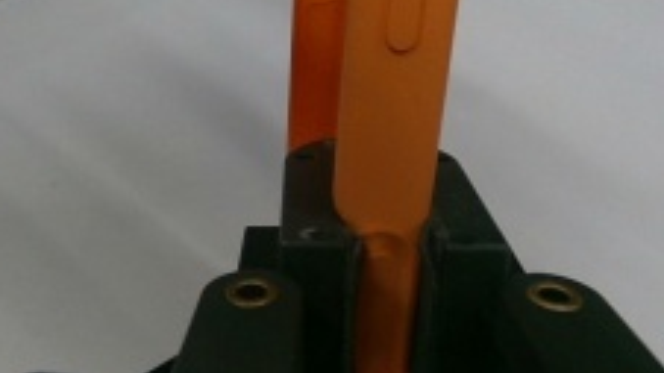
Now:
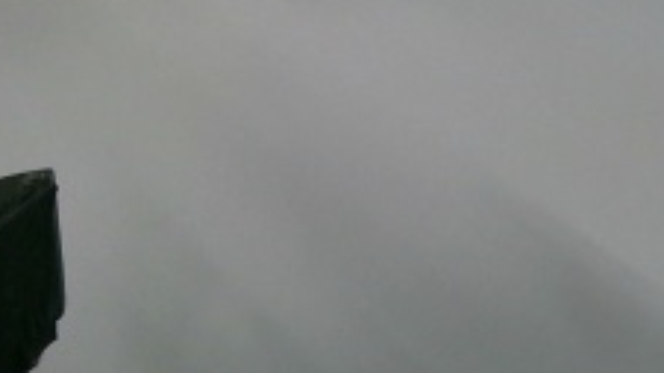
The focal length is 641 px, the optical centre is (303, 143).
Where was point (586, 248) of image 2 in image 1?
out of view
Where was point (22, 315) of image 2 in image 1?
on the gripper
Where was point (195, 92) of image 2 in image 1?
out of view
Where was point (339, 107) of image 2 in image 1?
out of view
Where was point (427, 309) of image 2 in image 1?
out of view
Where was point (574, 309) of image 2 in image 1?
out of view
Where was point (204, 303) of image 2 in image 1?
out of view
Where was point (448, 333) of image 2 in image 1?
out of view
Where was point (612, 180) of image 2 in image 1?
out of view
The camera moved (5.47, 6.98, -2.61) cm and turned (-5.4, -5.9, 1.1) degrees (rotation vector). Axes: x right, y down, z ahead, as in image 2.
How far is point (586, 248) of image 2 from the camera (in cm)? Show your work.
Same point in image 1: out of view, so can't triangulate
Estimated depth ≈ 15.3 cm
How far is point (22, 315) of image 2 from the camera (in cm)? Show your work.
Same point in image 1: it moves with the camera, so can't triangulate
Estimated depth ≈ 7.7 cm
